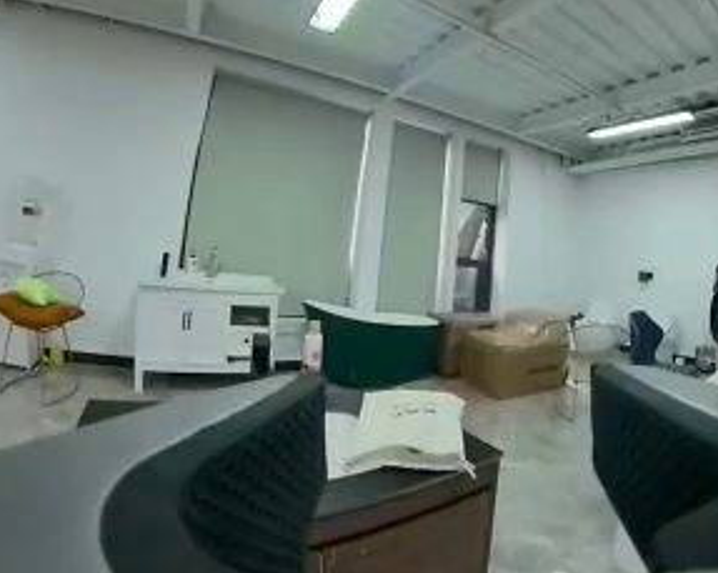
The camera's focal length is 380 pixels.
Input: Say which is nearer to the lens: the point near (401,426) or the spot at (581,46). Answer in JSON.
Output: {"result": "point near (401,426)"}
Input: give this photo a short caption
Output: a white-walled room with a green tub, a vanity and boxes along the windows.
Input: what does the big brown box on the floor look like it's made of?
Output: cardboard
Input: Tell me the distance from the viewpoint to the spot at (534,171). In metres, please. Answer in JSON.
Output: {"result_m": 4.36}
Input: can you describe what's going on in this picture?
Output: it's a bright room with white walls, tall windows mostly covered by pale shades, and an exposed metal ceiling. a dark green bathtub sits by the windows between a white vanity cabinet and some big boxes. up close there's a dark-topped desk with an off-white item on it, and dark textured shapes on both sides.
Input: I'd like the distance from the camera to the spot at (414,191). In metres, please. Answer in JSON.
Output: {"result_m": 3.92}
